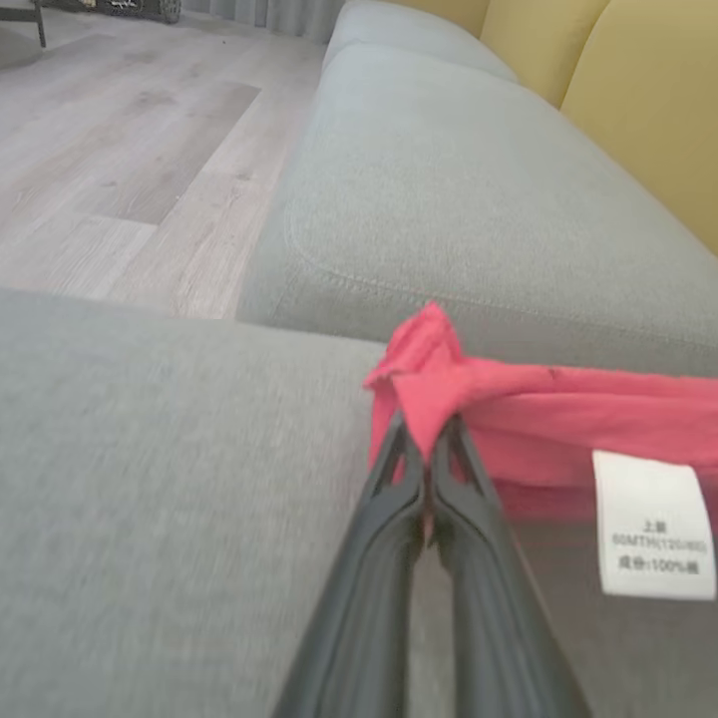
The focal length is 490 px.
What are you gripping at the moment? You are gripping a corner of a pinkish-red piece of cloth.
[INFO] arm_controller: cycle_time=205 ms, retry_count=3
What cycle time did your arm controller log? The logged cycle time was 205 ms.
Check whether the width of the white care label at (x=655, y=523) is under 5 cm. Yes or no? Yes.
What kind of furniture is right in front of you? It is a grey upholstered sofa with yellow back cushions.
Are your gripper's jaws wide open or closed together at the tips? Closed together at the tips
